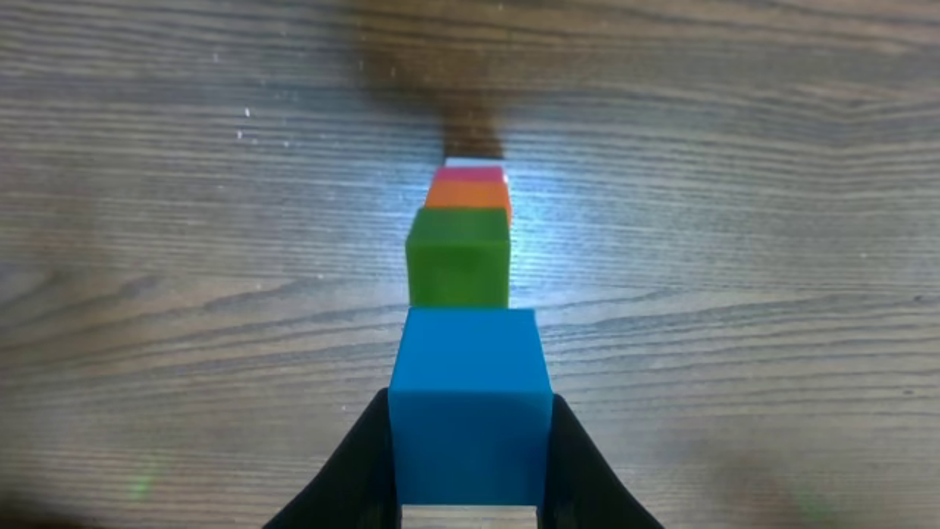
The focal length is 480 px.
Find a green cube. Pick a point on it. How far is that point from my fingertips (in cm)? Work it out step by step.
Where the fingertips would meet: at (469, 417), depth ≈ 9.9 cm
Green cube: at (458, 237), depth ≈ 11.8 cm
Ahead = object depth - fingertip depth = 11.8 - 9.9 = 1.9 cm
Right of the fingertips ≈ -0.2 cm
Down from the fingertips ≈ -3.8 cm
Distance = √(ahead² + right² + down²) = √(1.9² + (-0.2)² + (-3.8)²) = 4.3 cm
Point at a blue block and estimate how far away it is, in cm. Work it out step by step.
Position in the image: (472, 388)
Edges: (389, 406), (551, 406)
Size in the image = 551 - 389 = 162 px
True size ≈ 2.7 cm
Distance = focal length · true size / size in the image = 480 · 2.7 / 162 = 8.0 cm
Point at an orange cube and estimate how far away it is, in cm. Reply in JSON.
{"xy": [456, 193], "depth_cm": 15.1}
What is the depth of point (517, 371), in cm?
8.5
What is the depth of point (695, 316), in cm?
24.1
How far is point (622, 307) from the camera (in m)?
0.240
